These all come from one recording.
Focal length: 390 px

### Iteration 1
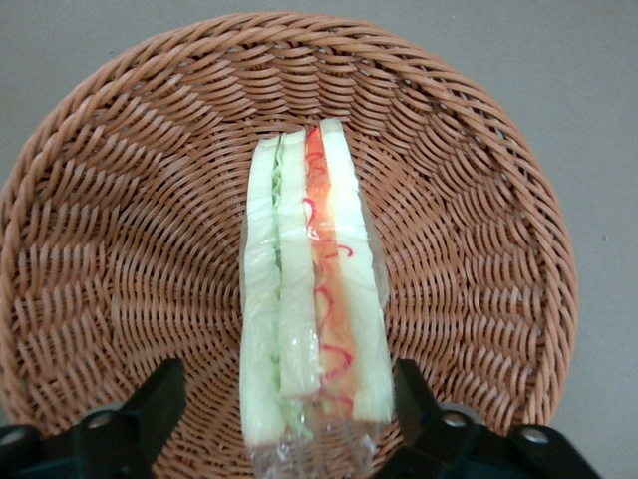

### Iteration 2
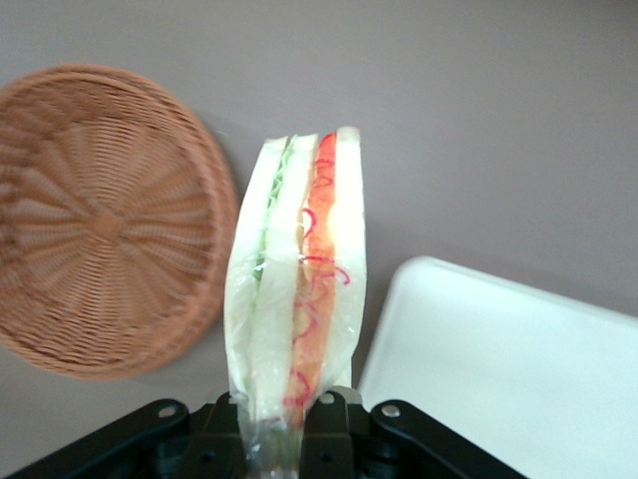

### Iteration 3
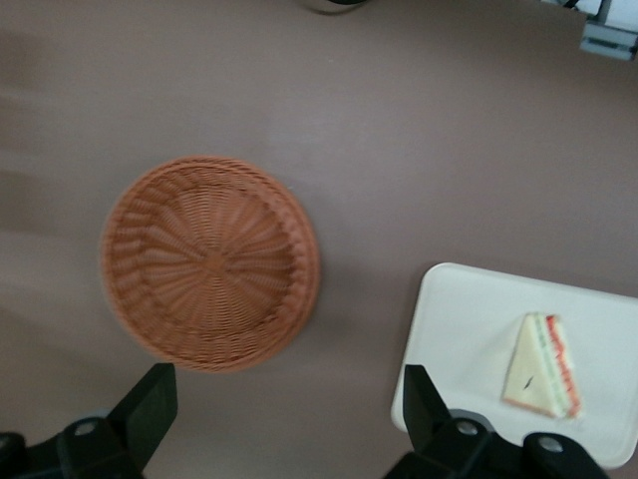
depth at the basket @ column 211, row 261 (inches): 21.9
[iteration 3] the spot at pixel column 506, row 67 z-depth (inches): 20.9
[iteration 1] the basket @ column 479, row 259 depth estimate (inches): 8.7
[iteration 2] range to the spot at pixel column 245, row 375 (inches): 4.8
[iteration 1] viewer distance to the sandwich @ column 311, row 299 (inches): 5.2
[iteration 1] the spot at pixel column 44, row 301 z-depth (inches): 8.2
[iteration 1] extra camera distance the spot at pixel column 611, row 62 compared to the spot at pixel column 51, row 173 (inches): 1.7
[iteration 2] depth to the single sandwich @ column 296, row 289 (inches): 5.3
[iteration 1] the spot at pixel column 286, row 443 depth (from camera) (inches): 4.7
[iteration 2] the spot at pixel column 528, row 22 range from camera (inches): 14.6
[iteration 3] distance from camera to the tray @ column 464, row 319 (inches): 22.5
